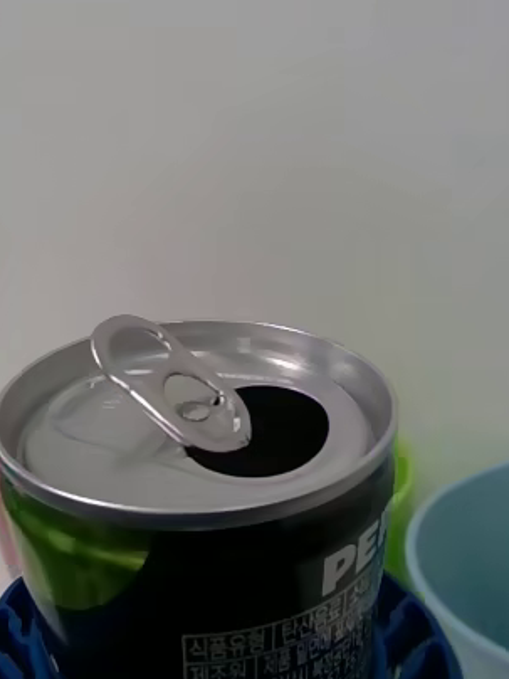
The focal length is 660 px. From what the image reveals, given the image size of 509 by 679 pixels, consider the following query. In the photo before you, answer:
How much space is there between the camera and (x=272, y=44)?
0.464m

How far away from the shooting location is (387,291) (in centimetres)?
47.3

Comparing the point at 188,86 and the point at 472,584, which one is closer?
the point at 472,584

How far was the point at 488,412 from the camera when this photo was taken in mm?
465

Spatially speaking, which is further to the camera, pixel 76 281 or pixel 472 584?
pixel 76 281

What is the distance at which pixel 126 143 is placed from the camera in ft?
1.807

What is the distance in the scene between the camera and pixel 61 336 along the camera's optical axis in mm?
685

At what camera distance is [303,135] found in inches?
18.54

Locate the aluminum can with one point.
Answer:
(197, 553)

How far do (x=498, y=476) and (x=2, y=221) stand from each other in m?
0.547

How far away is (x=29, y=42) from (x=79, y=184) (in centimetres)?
13.0

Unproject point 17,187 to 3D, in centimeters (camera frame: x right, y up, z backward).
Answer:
(-23.6, 15.2, -64.6)

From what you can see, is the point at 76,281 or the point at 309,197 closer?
the point at 309,197

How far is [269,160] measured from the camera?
19.26 inches

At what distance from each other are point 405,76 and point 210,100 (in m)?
0.147

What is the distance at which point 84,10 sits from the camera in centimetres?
53.4

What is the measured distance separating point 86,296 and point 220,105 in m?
0.240

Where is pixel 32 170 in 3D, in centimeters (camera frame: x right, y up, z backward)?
(-21.3, 16.2, -62.2)
